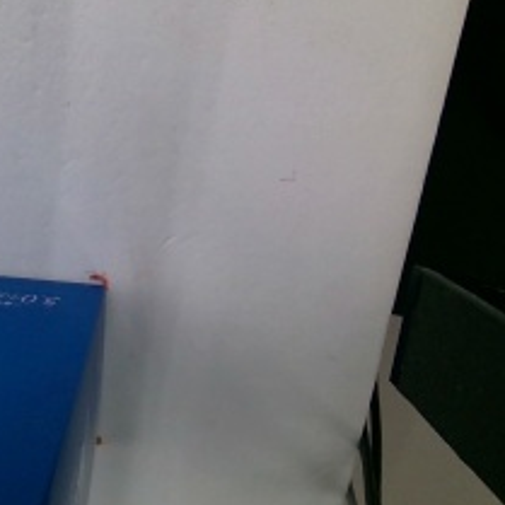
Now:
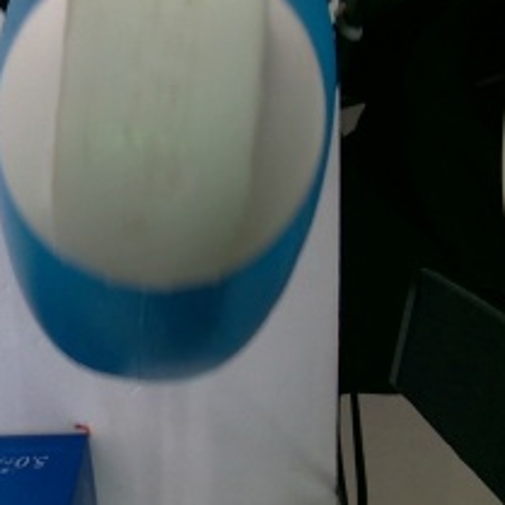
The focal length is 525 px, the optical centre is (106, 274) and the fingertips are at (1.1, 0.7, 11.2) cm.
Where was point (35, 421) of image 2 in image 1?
[44, 264]
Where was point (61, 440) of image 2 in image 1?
[74, 287]
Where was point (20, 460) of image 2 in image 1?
[26, 297]
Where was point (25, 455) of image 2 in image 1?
[32, 293]
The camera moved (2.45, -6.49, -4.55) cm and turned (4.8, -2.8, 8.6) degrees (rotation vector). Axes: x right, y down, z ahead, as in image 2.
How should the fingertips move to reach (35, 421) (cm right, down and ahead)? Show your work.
Match in image 1: (44, 264)
Lens distortion: small
Without the rotation = (44, 264) rotated by (-4.8, 2.8, -8.6) degrees = (72, 315)
Parallax in y = 315 - 421 = -106 px
Pixels from centre = 315 - 274 = 41 px
Depth = (focal length * move down - pixels from centre * move ahead) / parallax = (525 * (-6.49) - 41 * (-4.55)) / (-106) = (-3407.25 - (-186.55)) / (-106) = -3220.7 / (-106) = 30.4 cm
Right of the camera = (x - centre x) * depth / focal length = (35 - 106) * 30.4 / 525 = -4.1 cm
Down from the camera = (y - centre y) * depth / focal length = (421 - 274) * 30.4 / 525 = 8.5 cm
From the fingertips = (right, down, depth) - fingertips = (-4.1, 8.5, 30.4) - (1.1, 0.7, 11.2) = (-5.2, 7.8, 19.2) cm
Between the fingers? no
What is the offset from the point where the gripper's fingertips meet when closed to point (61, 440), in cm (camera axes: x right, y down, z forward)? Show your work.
Match in image 1: (74, 287)
Lens distortion: small
Without the rotation = (74, 287) rotated by (-4.8, 2.8, -8.6) degrees = (105, 334)
Parallax in y = 334 - 440 = -106 px
Pixels from centre = 334 - 274 = 60 px
Depth = (focal length * move down - pixels from centre * move ahead) / parallax = (525 * (-6.49) - 60 * (-4.55)) / (-106) = (-3407.25 - (-273)) / (-106) = -3134.25 / (-106) = 29.6 cm
Right of the camera = (x - centre x) * depth / focal length = (61 - 106) * 29.6 / 525 = -2.5 cm
Down from the camera = (y - centre y) * depth / focal length = (440 - 274) * 29.6 / 525 = 9.4 cm
From the fingertips = (right, down, depth) - fingertips = (-2.5, 9.4, 29.6) - (1.1, 0.7, 11.2) = (-3.6, 8.7, 18.4) cm
Between the fingers? no
